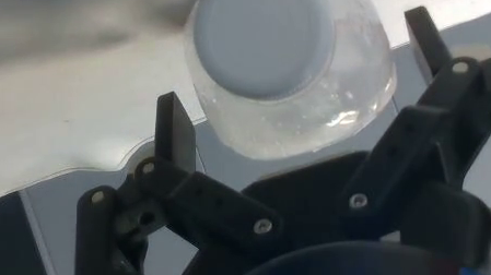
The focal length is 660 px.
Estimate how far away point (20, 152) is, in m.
0.467
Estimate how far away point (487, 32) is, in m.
1.210
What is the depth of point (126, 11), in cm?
21.1
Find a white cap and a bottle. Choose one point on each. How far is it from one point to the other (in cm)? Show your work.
White cap: at (265, 30), depth ≈ 15.1 cm
Bottle: at (291, 68), depth ≈ 15.1 cm
Difference across the image ≈ 1.1 cm
Depth difference = 15.1 − 15.1 = 0.0 cm
Total distance = √(difference across the image² + depth difference²) = √(1.1² + 0.0²) = 1.1 cm
